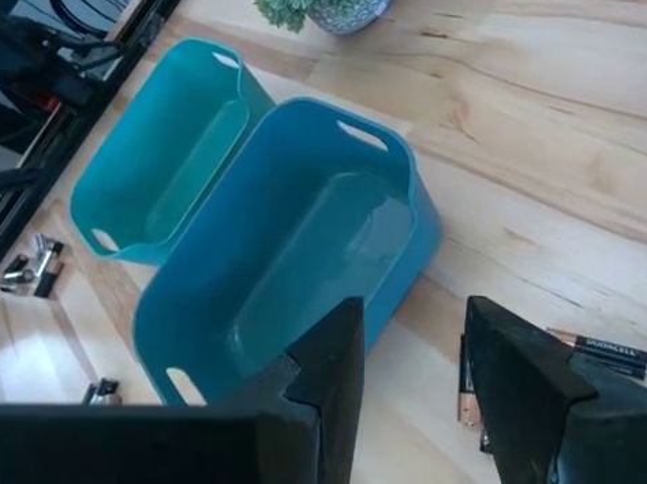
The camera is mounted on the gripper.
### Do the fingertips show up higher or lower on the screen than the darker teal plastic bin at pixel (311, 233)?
lower

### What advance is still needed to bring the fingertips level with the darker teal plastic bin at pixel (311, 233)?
about 240 mm

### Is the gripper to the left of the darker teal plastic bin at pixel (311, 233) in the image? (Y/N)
N

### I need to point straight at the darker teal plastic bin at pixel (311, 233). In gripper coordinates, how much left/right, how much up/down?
58 mm left, then 62 mm down

